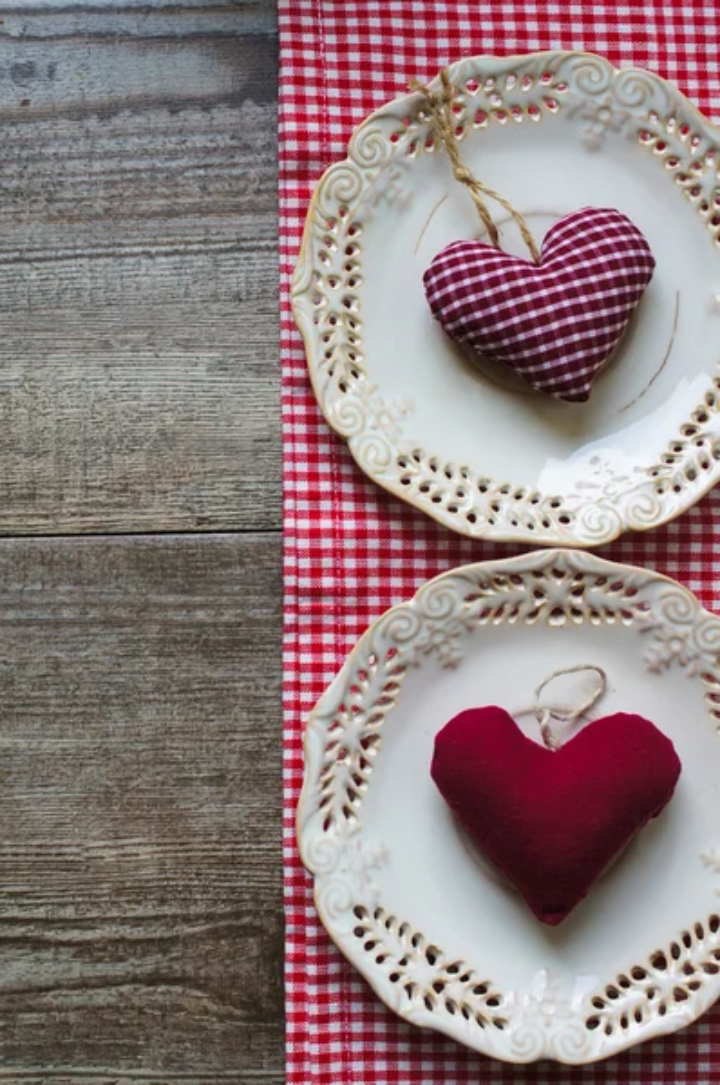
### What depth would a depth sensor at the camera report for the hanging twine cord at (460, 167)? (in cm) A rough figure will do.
About 75 cm

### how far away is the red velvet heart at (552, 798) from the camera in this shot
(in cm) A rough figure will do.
About 71 cm

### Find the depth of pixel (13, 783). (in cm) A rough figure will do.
About 75 cm

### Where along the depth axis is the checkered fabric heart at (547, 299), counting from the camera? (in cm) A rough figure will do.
About 73 cm

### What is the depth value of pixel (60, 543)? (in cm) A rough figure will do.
About 76 cm

